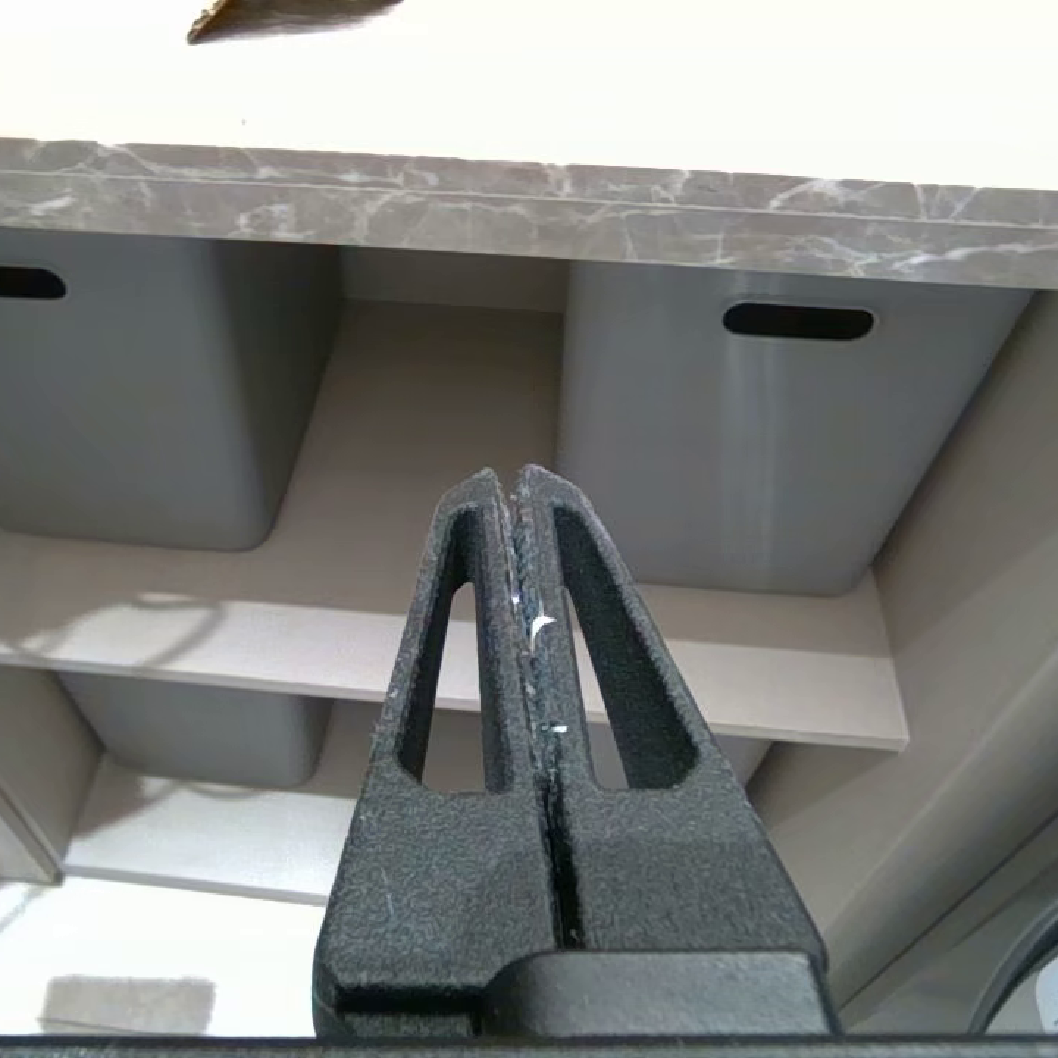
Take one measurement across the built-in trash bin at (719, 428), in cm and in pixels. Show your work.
Actual size ≈ 22.7 cm
Edge pixels: (561, 418), (941, 444)
Apparent size = √((941 - 561)² + (444 - 418)²) = 381 px
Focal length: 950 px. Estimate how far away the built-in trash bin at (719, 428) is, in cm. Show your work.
Distance = focal length · actual size / apparent size = 950 · 22.7 / 381 = 56.6 cm
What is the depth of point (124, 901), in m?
1.01
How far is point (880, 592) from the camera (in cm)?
68.5
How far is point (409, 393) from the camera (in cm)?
86.5
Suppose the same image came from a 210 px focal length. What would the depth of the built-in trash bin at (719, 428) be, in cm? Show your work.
Distance = focal length · actual size / apparent size = 210 · 22.7 / 381 = 12.5 cm
